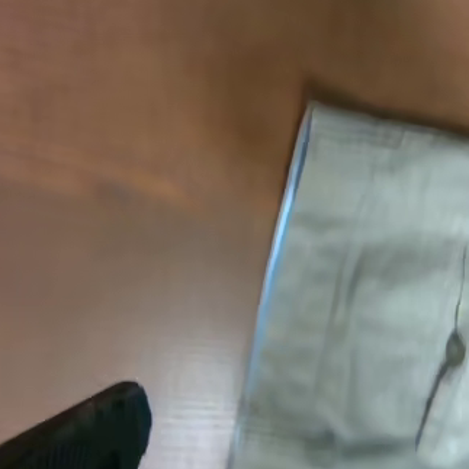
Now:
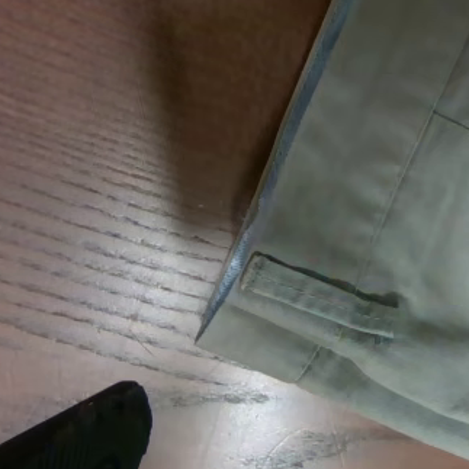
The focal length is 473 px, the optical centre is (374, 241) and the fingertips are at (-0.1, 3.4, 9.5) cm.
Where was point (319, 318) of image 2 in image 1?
[286, 458]
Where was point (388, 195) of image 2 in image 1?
[312, 377]
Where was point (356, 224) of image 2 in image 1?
[297, 398]
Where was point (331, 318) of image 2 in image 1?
[293, 457]
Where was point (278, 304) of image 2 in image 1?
[261, 456]
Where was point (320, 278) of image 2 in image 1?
[280, 436]
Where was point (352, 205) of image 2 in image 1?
[293, 387]
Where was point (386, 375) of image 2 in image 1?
out of view
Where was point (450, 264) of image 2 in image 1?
[360, 406]
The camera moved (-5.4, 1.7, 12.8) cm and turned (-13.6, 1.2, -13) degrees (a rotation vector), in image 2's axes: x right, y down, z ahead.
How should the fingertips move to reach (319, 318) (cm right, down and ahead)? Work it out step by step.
Same point in image 1: (286, 458)
Lens distortion: small
With the camera's turn undone = (286, 458) rotated by (13.6, -1.2, 13) degrees = (251, 311)
Shift in x = 251 - 319 = -68 px
Pixels from centre = 251 - 374 = -123 px
Depth = (focal length * move right - pixels from centre * move ahead) / shift = (473 * (-5.4) - (-123) * 12.8) / (-68) = (-2554.2 - (-1574.4)) / (-68) = -979.8 / (-68) = 14.4 cm
Right of the camera = (x - centre x) * depth / focal length = (319 - 374) * 14.4 / 473 = -1.7 cm
Down from the camera = (y - centre y) * depth / focal length = (318 - 241) * 14.4 / 473 = 2.3 cm
Offset = (right, down, depth) - fingertips = (-1.7, 2.3, 14.4) - (-0.1, 3.4, 9.5) = (-1.6, -1.1, 4.9) cm
Between the fingers? no
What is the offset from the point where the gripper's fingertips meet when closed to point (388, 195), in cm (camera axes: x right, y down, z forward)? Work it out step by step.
Same point in image 1: (312, 377)
Lens distortion: small
With the camera's turn undone = (312, 377) rotated by (13.6, -1.2, 13) degrees = (289, 245)
Shift in x = 289 - 388 = -99 px
Pixels from centre = 289 - 374 = -85 px
Depth = (focal length * move right - pixels from centre * move ahead) / shift = (473 * (-5.4) - (-85) * 12.8) / (-99) = (-2554.2 - (-1088)) / (-99) = -1466.2 / (-99) = 14.8 cm
Right of the camera = (x - centre x) * depth / focal length = (388 - 374) * 14.8 / 473 = 0.4 cm
Down from the camera = (y - centre y) * depth / focal length = (195 - 241) * 14.8 / 473 = -1.4 cm
Offset = (right, down, depth) - fingertips = (0.4, -1.4, 14.8) - (-0.1, 3.4, 9.5) = (0.5, -4.8, 5.3) cm
Between the fingers? no
